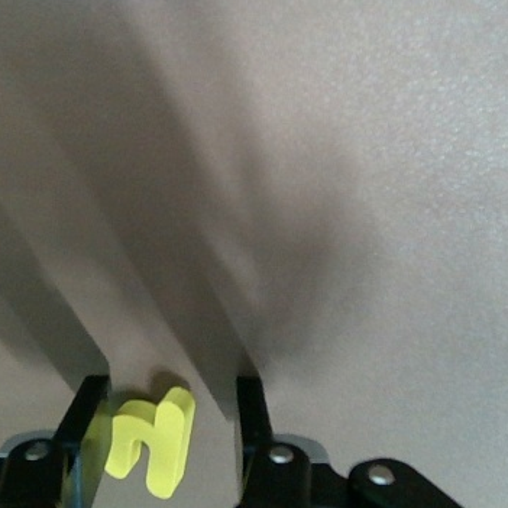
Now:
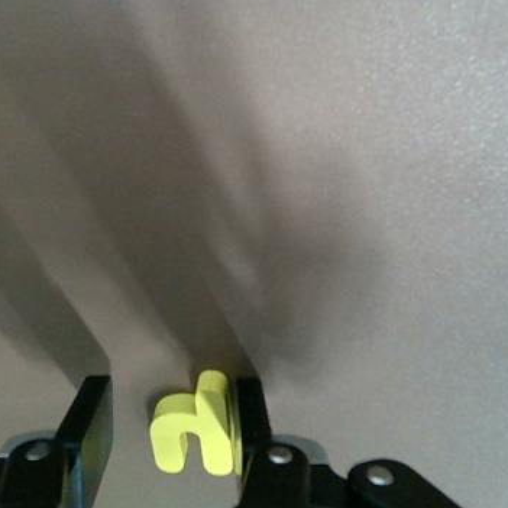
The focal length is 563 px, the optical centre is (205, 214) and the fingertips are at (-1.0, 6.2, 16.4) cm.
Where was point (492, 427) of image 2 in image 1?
[447, 430]
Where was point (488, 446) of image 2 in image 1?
[443, 448]
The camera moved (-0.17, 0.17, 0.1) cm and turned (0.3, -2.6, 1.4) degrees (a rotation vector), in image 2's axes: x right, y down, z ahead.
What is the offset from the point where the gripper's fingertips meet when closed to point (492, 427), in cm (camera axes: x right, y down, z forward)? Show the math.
In image 1: (447, 430)
Lens distortion: small
Without the rotation = (447, 430) rotated by (-0.3, 2.6, -1.4) degrees = (484, 432)
Parallax in x = 484 − 492 = -8 px, too small to triangulate
Estimated depth ≈ 14.9 cm
Right of the camera = (x − centre x) × depth ÷ focal length = (492 − 205) × 14.9 ÷ 563 = 7.6 cm
Down from the camera = (y − centre y) × depth ÷ focal length = (427 − 214) × 14.9 ÷ 563 = 5.6 cm
From the fingertips = (right, down, depth) − fingertips = (7.6, 5.6, 14.9) − (-1.0, 6.2, 16.4) = (8.6, -0.6, -1.5) cm
Between the fingers? no
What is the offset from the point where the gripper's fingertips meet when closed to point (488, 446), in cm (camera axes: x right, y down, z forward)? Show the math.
In image 1: (443, 448)
Lens distortion: small
Without the rotation = (443, 448) rotated by (-0.3, 2.6, -1.4) degrees = (480, 450)
Parallax in x = 480 − 488 = -8 px, too small to triangulate
Estimated depth ≈ 15.2 cm
Right of the camera = (x − centre x) × depth ÷ focal length = (488 − 205) × 15.2 ÷ 563 = 7.6 cm
Down from the camera = (y − centre y) × depth ÷ focal length = (446 − 214) × 15.2 ÷ 563 = 6.3 cm
From the fingertips = (right, down, depth) − fingertips = (7.6, 6.3, 15.2) − (-1.0, 6.2, 16.4) = (8.6, 0.1, -1.2) cm
Between the fingers? no
